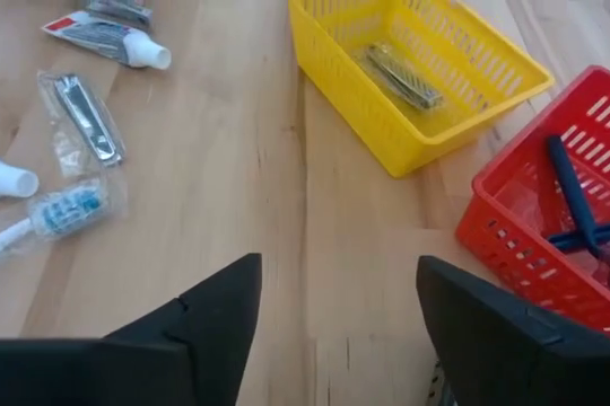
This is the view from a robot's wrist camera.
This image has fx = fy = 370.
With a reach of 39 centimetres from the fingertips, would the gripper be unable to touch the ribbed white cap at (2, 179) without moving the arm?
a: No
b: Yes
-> a
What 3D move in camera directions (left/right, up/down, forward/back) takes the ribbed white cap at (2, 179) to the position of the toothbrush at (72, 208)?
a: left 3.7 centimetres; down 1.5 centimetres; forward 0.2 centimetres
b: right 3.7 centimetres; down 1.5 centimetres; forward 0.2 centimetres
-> b
